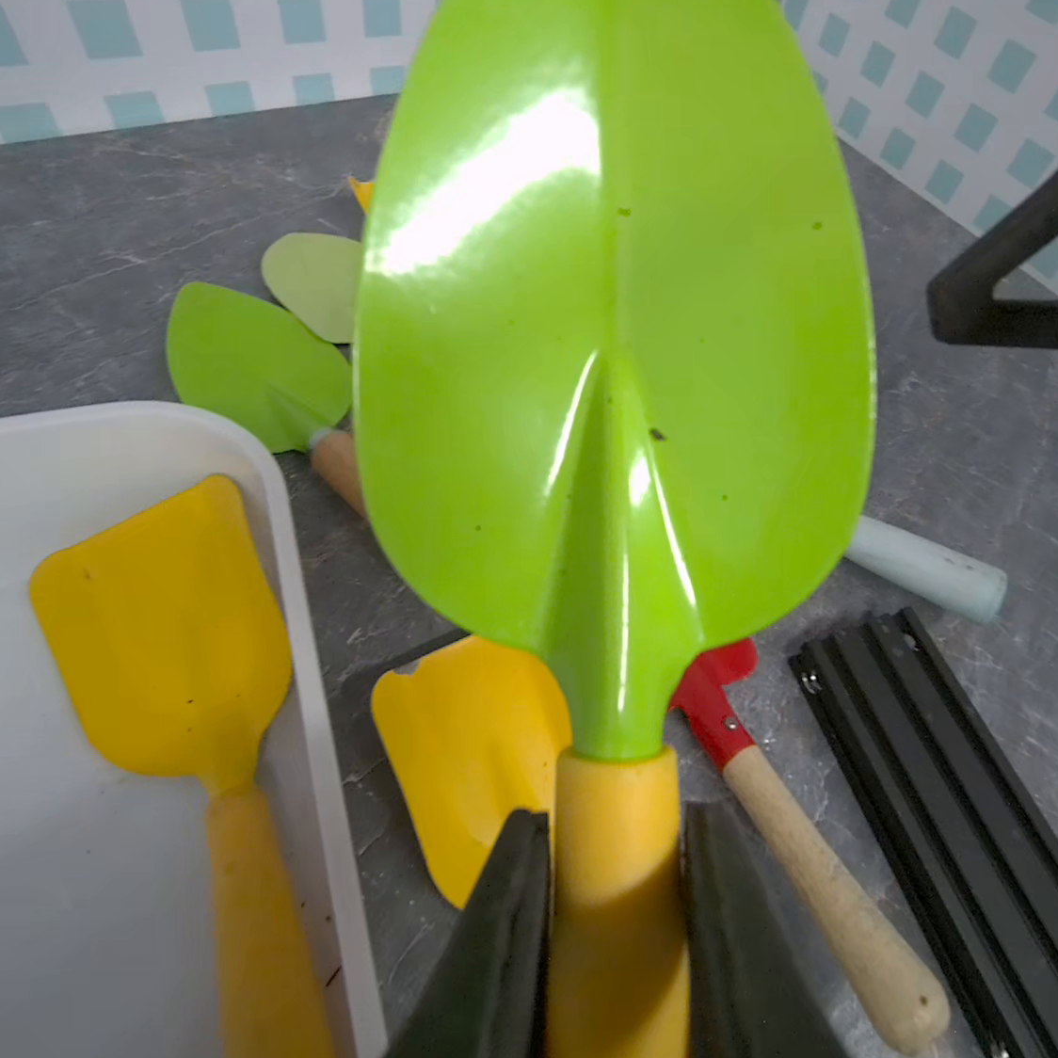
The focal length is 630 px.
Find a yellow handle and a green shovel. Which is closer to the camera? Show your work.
Yellow handle: at (273, 1009), depth ~ 16.6 cm
Green shovel: at (612, 358), depth ~ 7.9 cm
Comparison: 7.9 < 16.6
Answer: green shovel
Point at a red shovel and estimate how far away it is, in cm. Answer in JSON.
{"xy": [900, 993], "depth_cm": 18.4}
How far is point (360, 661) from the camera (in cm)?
24.3
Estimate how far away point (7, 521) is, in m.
0.214
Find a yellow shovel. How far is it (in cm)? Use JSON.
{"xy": [153, 605], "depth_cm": 22.2}
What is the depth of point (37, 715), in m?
0.210
